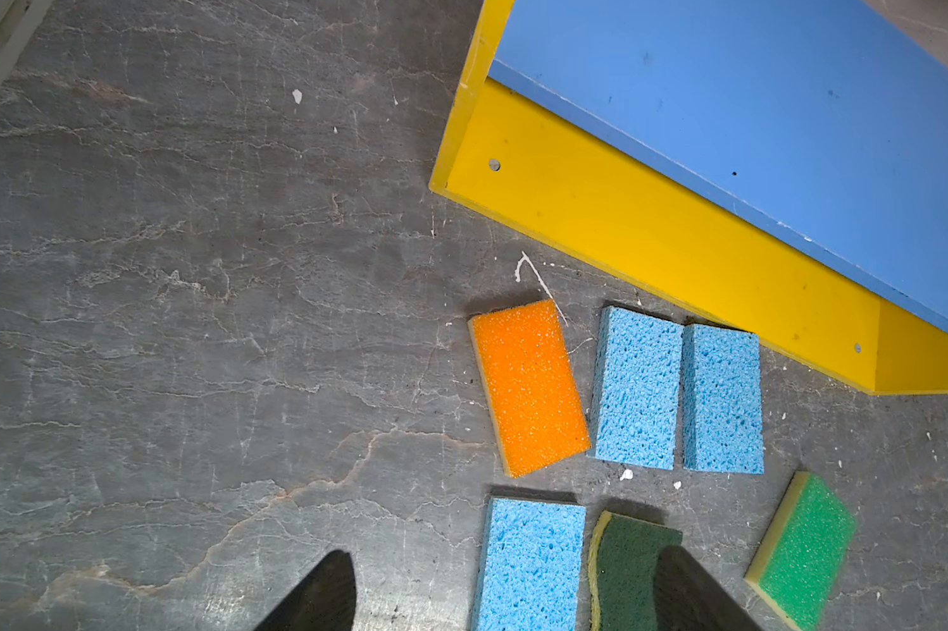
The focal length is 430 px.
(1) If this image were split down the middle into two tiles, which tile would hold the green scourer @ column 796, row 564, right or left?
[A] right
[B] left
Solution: A
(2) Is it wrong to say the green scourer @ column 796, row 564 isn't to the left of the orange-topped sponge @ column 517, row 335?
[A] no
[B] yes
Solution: A
